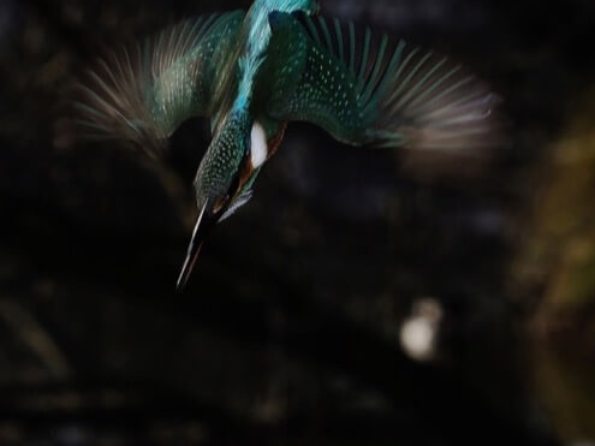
depth of the point at (161,84)
Answer in inches. Answer: 36.3
How far does the point at (275,96) lie from the point of view of this shot in inches? Answer: 32.5
At what distance from the camera does the kingfisher appear in inches? Answer: 32.5
What is the distance between the point at (411,75) and the kingfisher near (280,90), measured point to point in inches? Answer: 2.3
What's the camera depth reading for the point at (239,95) in inches? Answer: 32.5
For this image, determine the depth of the point at (411,75). Answer in inches. Answer: 32.6
